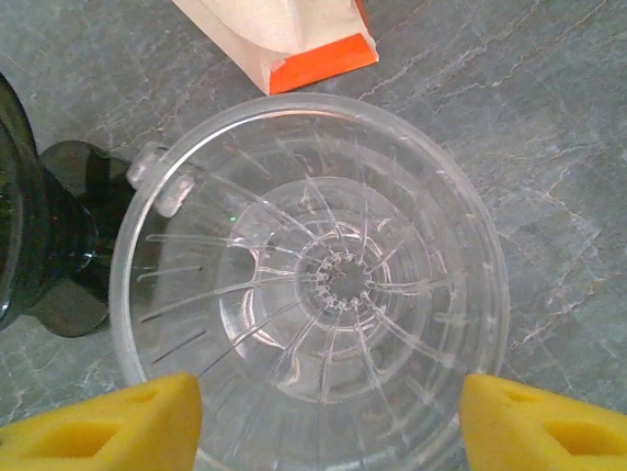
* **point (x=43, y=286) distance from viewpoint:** 16.0 cm
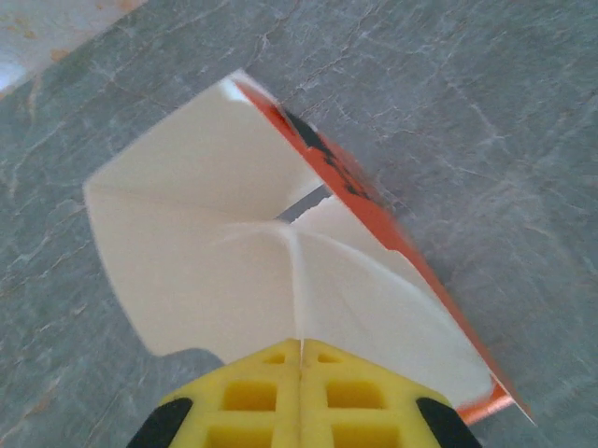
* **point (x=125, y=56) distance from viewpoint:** 27.2 cm
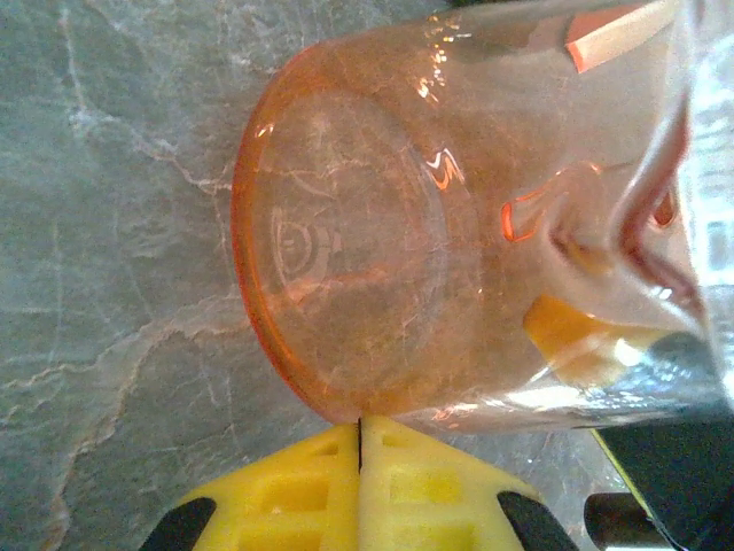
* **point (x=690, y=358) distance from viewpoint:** 11.2 cm
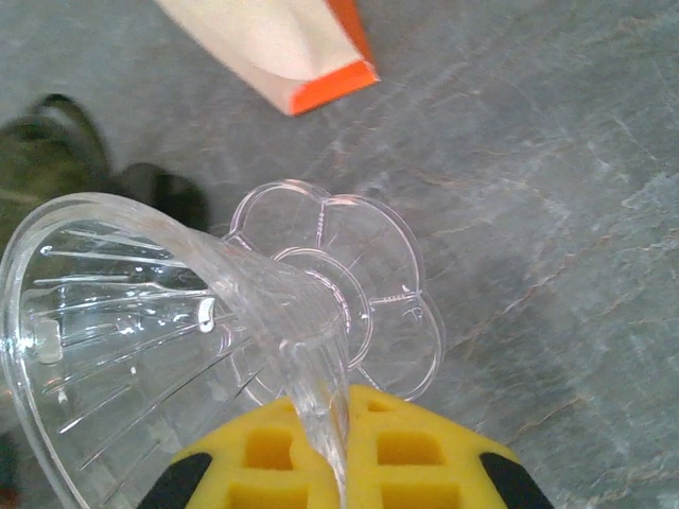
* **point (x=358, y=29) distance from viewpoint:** 21.9 cm
